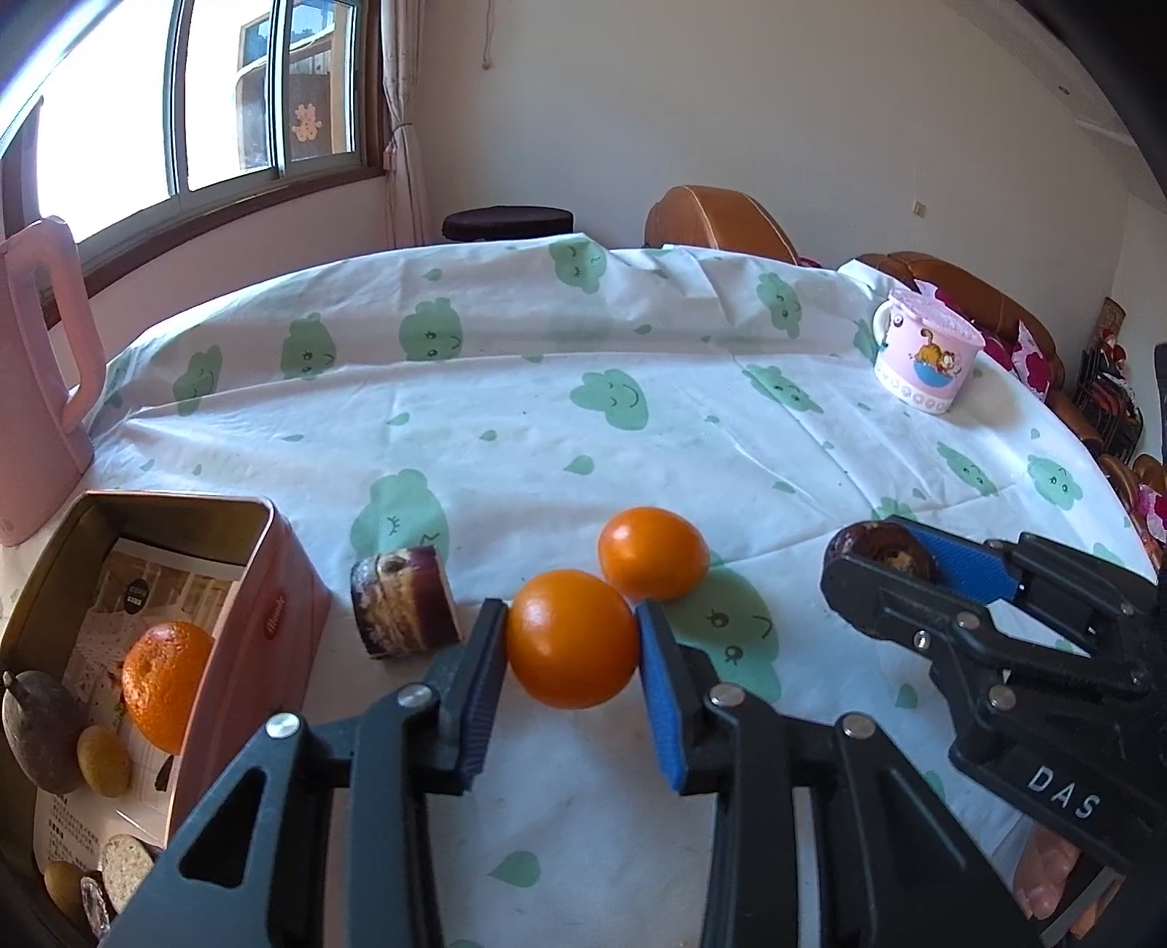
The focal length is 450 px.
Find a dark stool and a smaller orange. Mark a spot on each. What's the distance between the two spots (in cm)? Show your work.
Dark stool: pixel (500, 222), depth: about 159.0 cm
Smaller orange: pixel (654, 554), depth: about 14.4 cm
Difference in the image plane: about 122.0 cm
Depth difference = 159.0 - 14.4 = 144.6 cm
Distance = sqrt(difference in the image plane^2 + depth difference^2) = sqrt(122.0^2 + 144.6^2) = 189.2 cm
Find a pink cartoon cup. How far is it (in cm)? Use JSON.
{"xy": [930, 347], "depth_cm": 25.8}
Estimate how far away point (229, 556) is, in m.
0.145
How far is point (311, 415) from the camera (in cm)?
22.9
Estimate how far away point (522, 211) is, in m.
1.746
